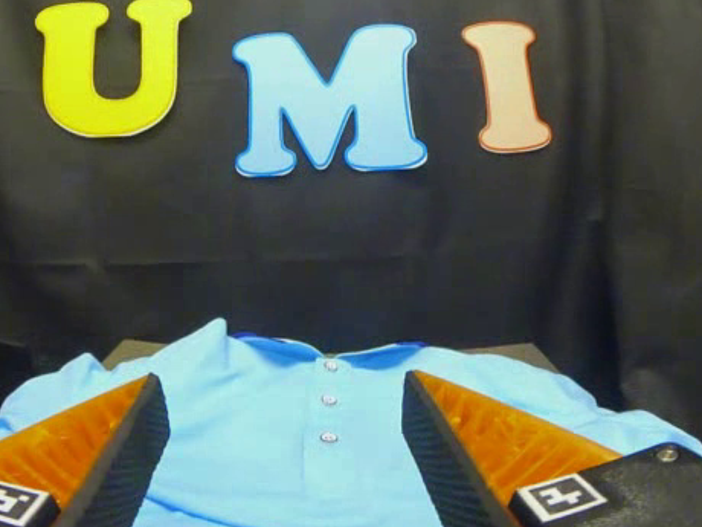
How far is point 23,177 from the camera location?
0.80 m

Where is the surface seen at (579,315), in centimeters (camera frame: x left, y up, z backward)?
(-46.4, -13.9, -94.7)

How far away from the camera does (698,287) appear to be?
2.406 ft

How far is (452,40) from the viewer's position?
2.771 ft

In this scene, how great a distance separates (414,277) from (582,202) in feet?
1.22

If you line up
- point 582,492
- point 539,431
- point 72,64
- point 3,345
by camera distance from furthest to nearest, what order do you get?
point 72,64 > point 3,345 > point 539,431 > point 582,492

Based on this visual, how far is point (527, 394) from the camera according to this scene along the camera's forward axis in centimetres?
30.8

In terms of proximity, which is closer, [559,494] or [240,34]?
[559,494]

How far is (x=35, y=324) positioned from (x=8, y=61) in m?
0.61

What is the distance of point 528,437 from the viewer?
11.6cm

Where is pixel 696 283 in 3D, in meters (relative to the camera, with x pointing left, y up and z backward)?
(-0.615, -0.076, -0.737)

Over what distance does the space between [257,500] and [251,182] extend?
75.6cm

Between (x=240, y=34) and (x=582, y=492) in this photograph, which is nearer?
(x=582, y=492)

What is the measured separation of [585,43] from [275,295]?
0.85 m

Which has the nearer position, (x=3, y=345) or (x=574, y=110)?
(x=3, y=345)

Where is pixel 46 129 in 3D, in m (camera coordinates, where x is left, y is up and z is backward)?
(0.588, 0.276, -0.803)

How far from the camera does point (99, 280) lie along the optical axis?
0.88 m

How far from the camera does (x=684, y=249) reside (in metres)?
0.75

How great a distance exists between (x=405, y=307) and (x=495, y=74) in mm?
534

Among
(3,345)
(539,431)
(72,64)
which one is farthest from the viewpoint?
(72,64)

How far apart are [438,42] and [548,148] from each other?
31.5 centimetres

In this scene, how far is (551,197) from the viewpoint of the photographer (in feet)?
2.97

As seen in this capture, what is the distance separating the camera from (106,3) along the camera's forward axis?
0.77 meters
